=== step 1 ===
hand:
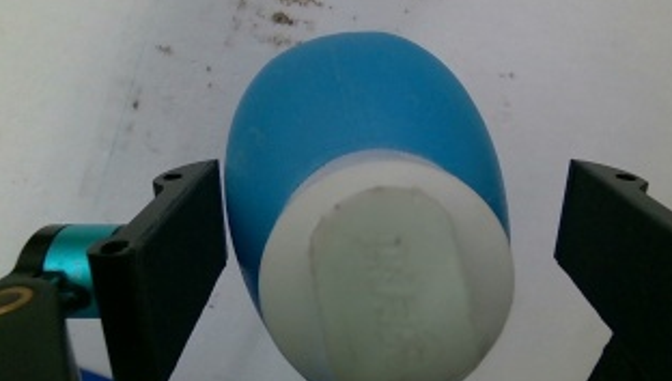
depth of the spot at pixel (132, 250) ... 7.0 cm.
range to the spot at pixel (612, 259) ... 8.6 cm.
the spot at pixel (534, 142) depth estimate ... 24.6 cm.
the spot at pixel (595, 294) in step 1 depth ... 9.2 cm.
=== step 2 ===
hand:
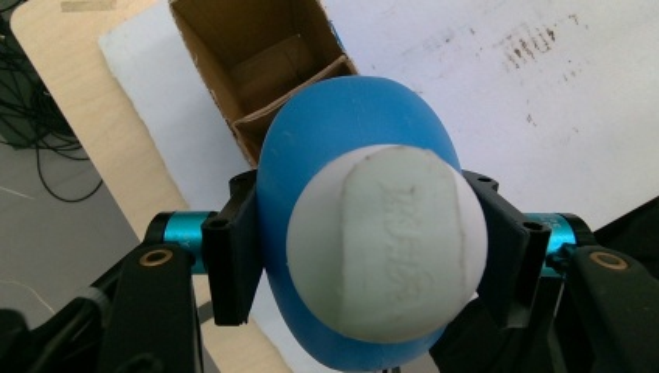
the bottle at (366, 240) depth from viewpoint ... 6.0 cm.
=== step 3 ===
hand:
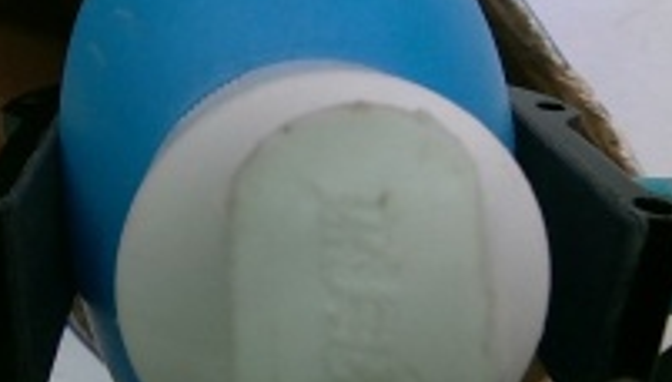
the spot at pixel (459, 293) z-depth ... 6.5 cm.
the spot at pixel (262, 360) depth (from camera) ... 6.4 cm.
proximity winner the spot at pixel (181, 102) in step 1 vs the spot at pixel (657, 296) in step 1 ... The spot at pixel (657, 296) in step 1.
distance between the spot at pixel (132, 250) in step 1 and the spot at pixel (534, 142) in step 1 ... 22.5 cm.
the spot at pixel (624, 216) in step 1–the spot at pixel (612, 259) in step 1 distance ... 0.9 cm.
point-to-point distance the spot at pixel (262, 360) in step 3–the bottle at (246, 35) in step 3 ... 3.5 cm.
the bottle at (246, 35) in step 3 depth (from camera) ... 7.9 cm.
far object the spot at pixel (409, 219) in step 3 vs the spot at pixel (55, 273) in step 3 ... The spot at pixel (55, 273) in step 3.
